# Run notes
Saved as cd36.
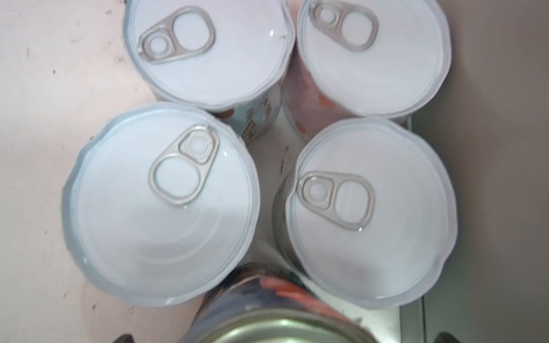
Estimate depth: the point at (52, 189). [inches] Approx. 6.8 inches
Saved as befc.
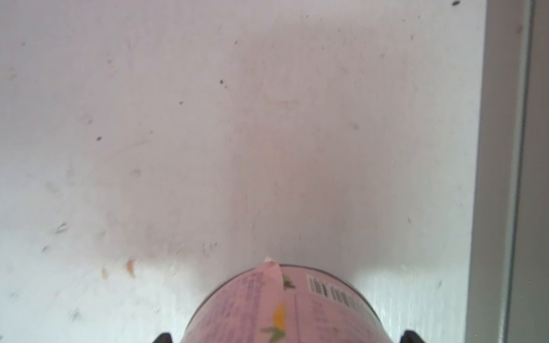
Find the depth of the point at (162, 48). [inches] Approx. 5.0 inches
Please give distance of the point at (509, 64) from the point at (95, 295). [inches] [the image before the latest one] Approx. 8.7 inches
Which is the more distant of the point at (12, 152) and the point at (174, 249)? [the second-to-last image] The point at (12, 152)
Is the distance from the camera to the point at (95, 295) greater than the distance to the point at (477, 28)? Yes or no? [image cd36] Yes
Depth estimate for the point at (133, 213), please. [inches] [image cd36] Approx. 4.6 inches
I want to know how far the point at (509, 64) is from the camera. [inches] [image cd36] Approx. 4.6 inches
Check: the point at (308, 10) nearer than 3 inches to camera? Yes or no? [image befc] No
